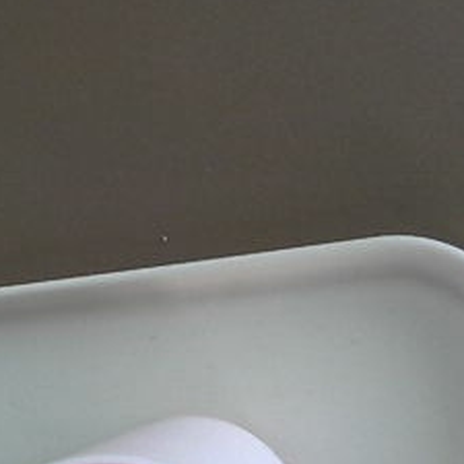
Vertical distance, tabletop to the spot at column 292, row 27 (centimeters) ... 0.0
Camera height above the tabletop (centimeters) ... 25.9
